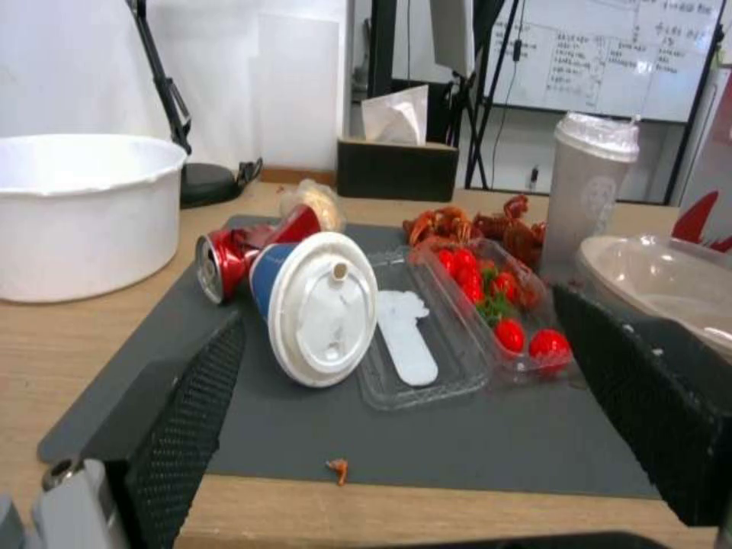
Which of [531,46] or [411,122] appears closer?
[411,122]

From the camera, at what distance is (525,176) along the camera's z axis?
2807mm

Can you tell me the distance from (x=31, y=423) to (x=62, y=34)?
71.1 cm

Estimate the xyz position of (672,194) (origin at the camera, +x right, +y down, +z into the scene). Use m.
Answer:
(2.353, -0.474, 2.798)

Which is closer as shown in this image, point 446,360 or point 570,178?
point 446,360

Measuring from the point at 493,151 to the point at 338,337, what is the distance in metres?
2.726

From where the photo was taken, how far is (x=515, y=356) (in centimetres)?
29.0

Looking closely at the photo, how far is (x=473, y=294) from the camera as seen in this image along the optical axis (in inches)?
14.97

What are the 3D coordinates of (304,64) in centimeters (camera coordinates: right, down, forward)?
(-11.0, -29.8, 69.2)

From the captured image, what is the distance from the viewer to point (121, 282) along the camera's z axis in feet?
1.264

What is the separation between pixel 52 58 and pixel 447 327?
33.51 inches

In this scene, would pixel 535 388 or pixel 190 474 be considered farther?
pixel 535 388

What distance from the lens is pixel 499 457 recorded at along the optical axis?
25.1 cm

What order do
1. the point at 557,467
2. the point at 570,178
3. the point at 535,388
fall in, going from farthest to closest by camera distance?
the point at 570,178, the point at 535,388, the point at 557,467

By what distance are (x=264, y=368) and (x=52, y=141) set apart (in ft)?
1.286

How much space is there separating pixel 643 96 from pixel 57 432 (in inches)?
126.87

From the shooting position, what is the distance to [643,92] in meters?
2.477

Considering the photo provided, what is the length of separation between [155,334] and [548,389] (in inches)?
13.56

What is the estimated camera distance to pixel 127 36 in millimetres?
711

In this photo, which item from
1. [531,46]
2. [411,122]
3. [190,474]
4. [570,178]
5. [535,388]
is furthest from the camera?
[531,46]

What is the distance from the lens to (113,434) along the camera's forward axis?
0.072 m

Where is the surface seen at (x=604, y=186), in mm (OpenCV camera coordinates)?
(268, -76, 411)

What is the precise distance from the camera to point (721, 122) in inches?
18.15
